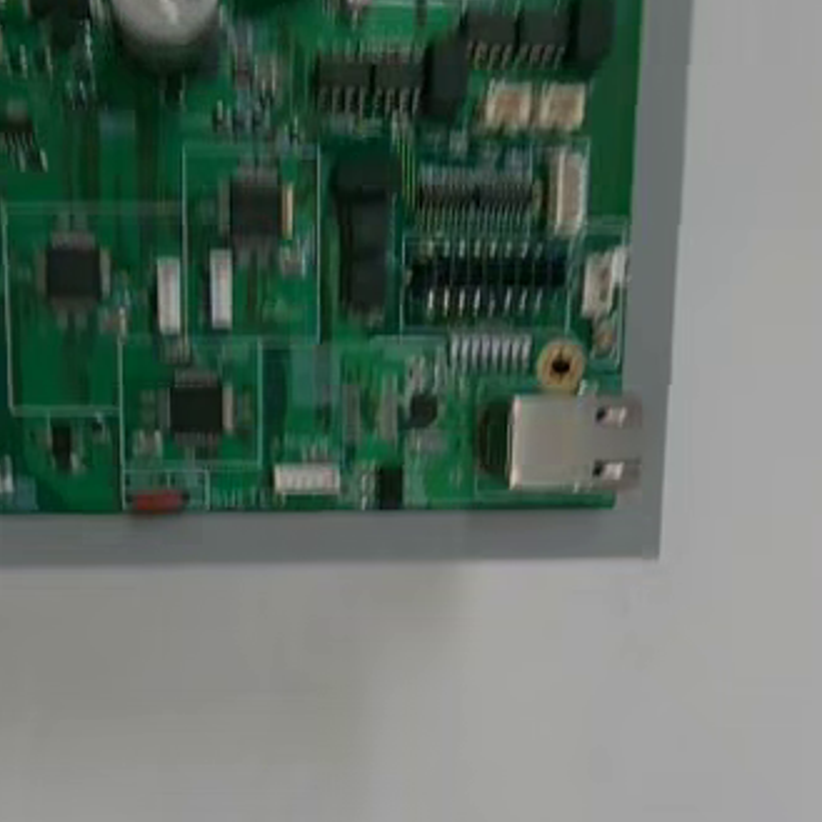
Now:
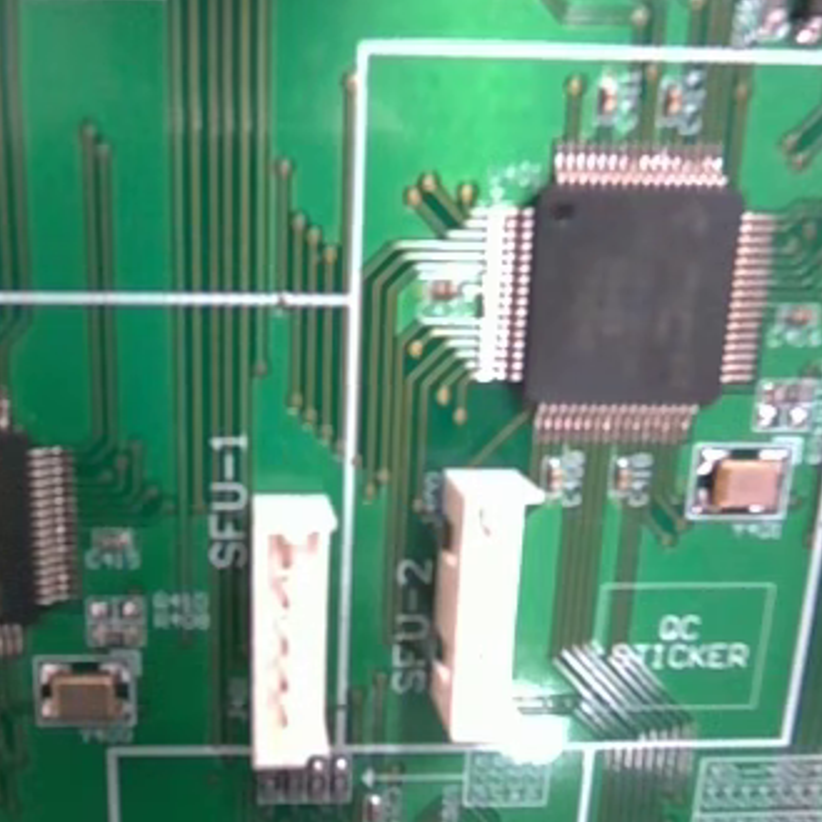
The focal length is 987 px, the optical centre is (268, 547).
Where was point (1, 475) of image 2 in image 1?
[92, 255]
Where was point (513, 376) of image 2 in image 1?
[227, 230]
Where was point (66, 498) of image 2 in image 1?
[108, 264]
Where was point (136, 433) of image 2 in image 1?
[127, 244]
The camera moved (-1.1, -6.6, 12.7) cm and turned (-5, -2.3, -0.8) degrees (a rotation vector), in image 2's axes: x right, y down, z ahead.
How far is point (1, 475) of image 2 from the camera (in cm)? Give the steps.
Match in image 1: (92, 255)
Lens distortion: small
With the camera's turn undone = (92, 255) rotated by (5, 2.3, 0.8) degrees = (133, 159)
Shift in y = 159 − 475 = -316 px
Pixels from centre = 159 − 547 = -388 px
Depth = (focal length × move down − pixels from centre × move ahead) ÷ shift = (987 × (-6.6) − (-388) × 12.7) ÷ (-316) = (-6514.2 − (-4927.6)) ÷ (-316) = -1586.6 ÷ (-316) = 5.0 cm
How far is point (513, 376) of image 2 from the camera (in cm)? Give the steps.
Match in image 1: (227, 230)
Lens distortion: small
With the camera's turn undone = (227, 230) rotated by (5, 2.3, 0.8) degrees = (271, 132)
Shift in y = 132 − 376 = -244 px
Pixels from centre = 132 − 547 = -415 px
Depth = (focal length × move down − pixels from centre × move ahead) ÷ shift = (987 × (-6.6) − (-415) × 12.7) ÷ (-244) = (-6514.2 − (-5270.5)) ÷ (-244) = -1243.7 ÷ (-244) = 5.1 cm
